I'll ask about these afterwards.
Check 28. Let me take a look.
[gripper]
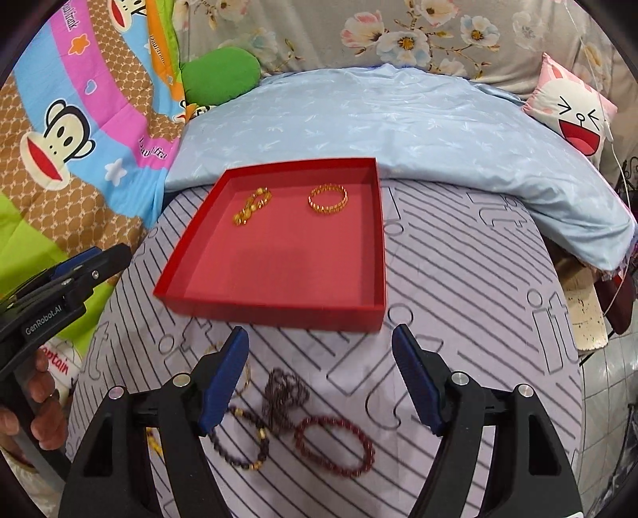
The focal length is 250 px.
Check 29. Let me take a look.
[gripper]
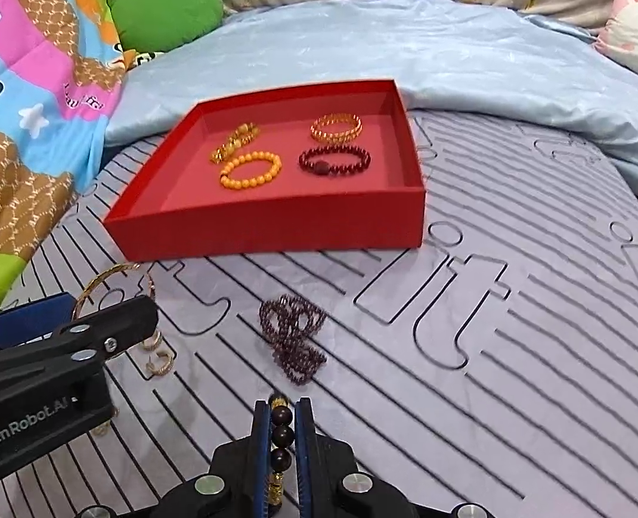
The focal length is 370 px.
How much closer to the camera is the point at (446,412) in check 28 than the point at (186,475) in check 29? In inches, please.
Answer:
4.2 inches.
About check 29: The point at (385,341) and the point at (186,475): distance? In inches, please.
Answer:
5.5 inches.
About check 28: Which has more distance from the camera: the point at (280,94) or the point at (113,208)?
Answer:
The point at (280,94).
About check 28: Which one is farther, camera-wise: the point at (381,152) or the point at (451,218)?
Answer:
The point at (381,152).
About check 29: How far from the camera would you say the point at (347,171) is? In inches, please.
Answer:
13.4 inches.
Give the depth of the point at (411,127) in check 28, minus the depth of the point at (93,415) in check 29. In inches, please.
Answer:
13.3 inches.
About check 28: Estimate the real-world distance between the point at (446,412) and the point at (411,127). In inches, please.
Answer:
20.0 inches.
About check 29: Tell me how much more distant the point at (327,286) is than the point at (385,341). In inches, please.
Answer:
1.3 inches.
